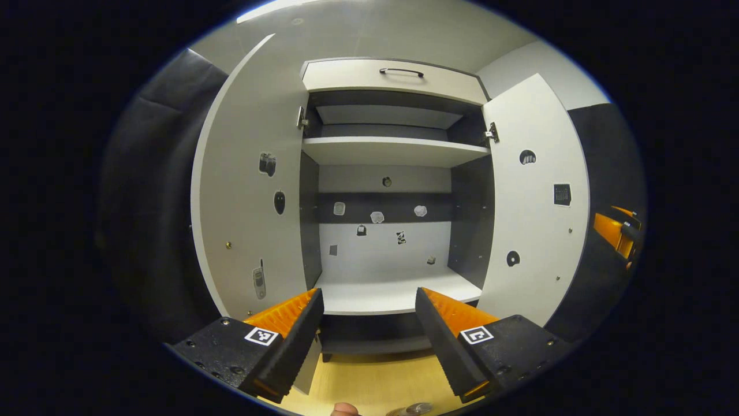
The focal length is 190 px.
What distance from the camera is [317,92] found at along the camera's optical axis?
1.176 feet

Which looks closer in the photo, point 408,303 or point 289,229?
point 289,229

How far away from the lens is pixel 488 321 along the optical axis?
0.240 feet

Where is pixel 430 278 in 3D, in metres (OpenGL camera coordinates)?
(0.213, -0.259, -0.571)

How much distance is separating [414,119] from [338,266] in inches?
25.44

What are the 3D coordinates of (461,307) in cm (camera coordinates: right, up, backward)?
(6.3, -7.3, -9.7)

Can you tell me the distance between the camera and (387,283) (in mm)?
545

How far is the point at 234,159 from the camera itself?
0.146 metres

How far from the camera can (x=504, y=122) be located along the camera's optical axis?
28.6 cm

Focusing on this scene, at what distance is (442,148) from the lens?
0.399 meters

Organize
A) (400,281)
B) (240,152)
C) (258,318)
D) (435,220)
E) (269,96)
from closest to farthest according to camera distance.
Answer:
1. (258,318)
2. (240,152)
3. (269,96)
4. (400,281)
5. (435,220)

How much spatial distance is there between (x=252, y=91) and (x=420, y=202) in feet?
1.956

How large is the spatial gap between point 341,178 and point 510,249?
55.2cm

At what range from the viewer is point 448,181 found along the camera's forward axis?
626mm

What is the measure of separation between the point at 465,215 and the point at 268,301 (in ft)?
1.887

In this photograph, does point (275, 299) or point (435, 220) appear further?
point (435, 220)

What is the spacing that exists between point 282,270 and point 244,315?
124 mm

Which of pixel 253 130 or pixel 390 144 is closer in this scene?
pixel 253 130

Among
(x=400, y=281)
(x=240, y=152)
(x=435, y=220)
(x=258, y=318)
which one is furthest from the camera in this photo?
(x=435, y=220)

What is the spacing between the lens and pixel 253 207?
0.191m

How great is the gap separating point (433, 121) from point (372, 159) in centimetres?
28.0

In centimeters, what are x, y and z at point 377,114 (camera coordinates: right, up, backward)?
(2.9, 35.6, -52.2)

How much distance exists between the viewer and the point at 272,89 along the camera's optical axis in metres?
0.186
